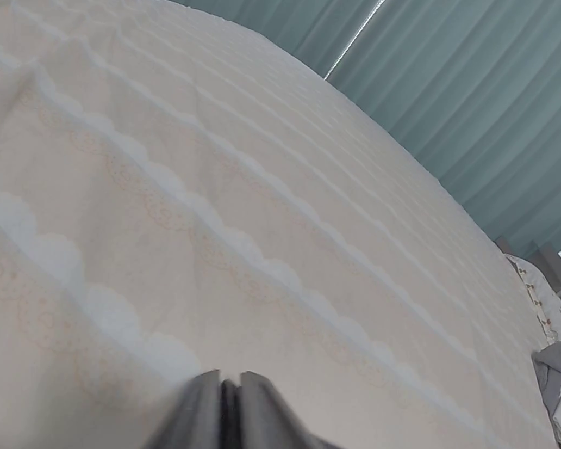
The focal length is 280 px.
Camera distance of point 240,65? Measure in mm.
425 mm
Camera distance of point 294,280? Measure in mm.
161 mm
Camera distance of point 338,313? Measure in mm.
167 mm
